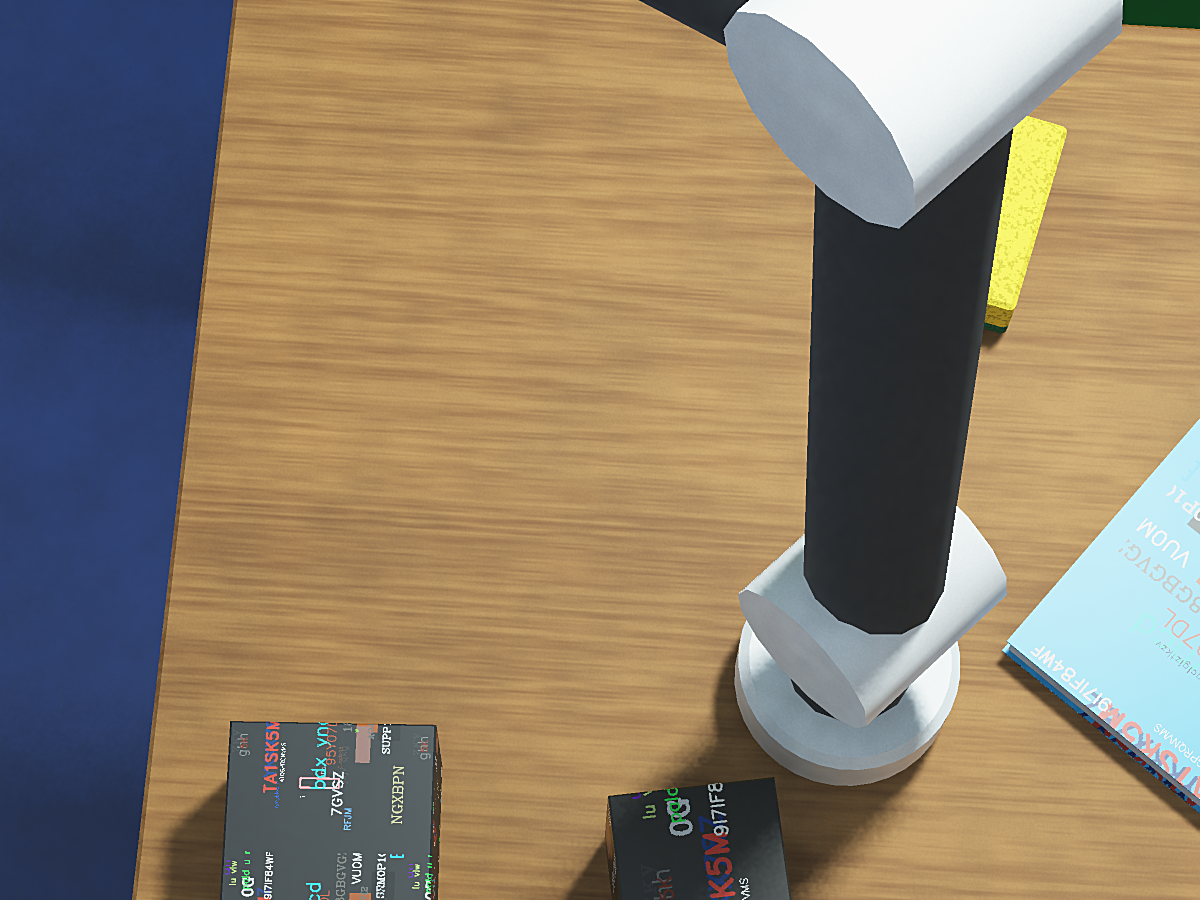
Input: How far into the scene is the surface at 975,506, counting from the camera? I need it in metres.
Output: About 1.24 meters from the camera.
Input: What distance separates the surface at 263,775 from the camera? I need it in metres.
Output: 1.13 meters from the camera.
Input: i need the depth for the surface at 1070,26
I need it in metres.
Output: About 0.73 meters from the camera.
Input: Estimate how far from the lens the surface at 1108,569 is. I need it in metres.
Output: Maybe 1.22 meters.
Input: depth from camera for the surface at 367,50
I need it in metres.
Output: About 1.31 meters from the camera.
